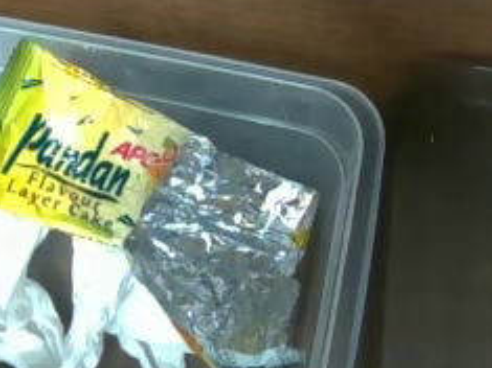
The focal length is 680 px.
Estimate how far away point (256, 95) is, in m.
0.23
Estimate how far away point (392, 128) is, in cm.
31.5
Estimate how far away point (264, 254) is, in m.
0.24
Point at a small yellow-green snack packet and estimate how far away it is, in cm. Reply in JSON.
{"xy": [65, 157], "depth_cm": 24.1}
